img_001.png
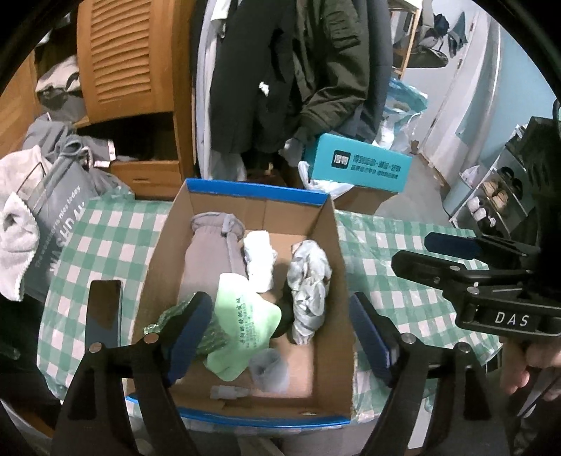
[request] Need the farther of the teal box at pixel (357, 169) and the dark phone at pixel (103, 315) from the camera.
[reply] teal box
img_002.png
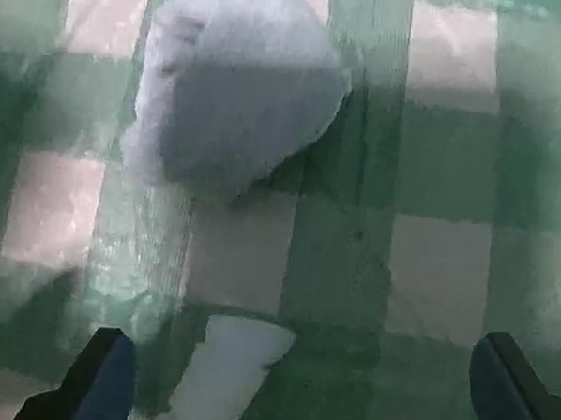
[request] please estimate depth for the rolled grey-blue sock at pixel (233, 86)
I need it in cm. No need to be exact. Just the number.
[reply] 14
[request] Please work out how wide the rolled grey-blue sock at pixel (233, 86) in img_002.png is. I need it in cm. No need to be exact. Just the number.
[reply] 6
